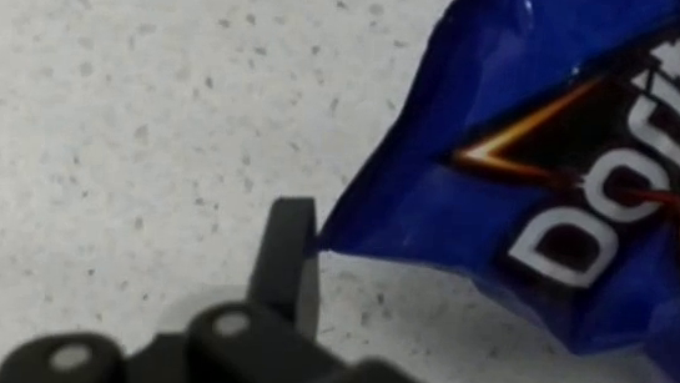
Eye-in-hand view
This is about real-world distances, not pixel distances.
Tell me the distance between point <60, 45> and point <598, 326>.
13.7 cm
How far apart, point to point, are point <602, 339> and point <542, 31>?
6.6 cm
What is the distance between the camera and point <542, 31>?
16.6 cm
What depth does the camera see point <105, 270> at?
24.0 cm
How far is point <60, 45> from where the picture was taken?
21.6 cm
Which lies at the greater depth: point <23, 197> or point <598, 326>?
point <23, 197>
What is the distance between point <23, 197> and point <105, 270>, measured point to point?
2.7 cm
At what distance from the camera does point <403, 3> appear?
20.4 cm
